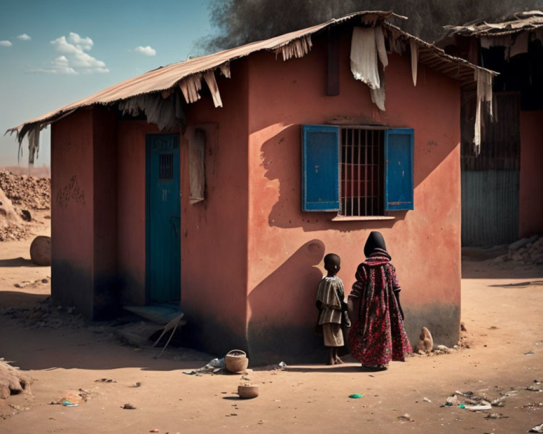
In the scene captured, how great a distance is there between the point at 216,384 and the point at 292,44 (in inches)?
132

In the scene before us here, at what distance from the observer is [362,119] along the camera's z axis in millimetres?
7961

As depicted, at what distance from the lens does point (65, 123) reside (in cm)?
1102

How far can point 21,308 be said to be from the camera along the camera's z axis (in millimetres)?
11391

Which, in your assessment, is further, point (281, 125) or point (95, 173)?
point (95, 173)

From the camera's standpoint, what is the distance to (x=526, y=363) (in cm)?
757

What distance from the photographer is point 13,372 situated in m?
6.42

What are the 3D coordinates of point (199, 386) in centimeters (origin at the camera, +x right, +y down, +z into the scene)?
(-66, 155, 673)

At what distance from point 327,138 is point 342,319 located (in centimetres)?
188

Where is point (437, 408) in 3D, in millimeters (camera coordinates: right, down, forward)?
(1353, 1556, 5980)

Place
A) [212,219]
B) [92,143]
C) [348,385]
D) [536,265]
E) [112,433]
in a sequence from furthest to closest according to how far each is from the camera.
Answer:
[536,265] → [92,143] → [212,219] → [348,385] → [112,433]

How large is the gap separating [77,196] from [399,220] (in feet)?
16.0

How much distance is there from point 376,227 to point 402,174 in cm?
67

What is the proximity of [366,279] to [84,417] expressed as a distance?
3078 mm

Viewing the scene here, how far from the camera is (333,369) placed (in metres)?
7.45

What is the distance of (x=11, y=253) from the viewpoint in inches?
712

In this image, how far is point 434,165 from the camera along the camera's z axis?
8469 millimetres

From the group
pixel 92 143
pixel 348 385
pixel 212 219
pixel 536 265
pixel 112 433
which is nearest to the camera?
pixel 112 433

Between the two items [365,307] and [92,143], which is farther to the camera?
[92,143]

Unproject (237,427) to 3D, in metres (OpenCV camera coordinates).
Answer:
(-0.26, 1.58, 5.50)

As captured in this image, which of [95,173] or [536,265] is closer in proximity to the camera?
[95,173]

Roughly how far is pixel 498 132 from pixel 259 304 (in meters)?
10.6

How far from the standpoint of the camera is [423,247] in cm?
839
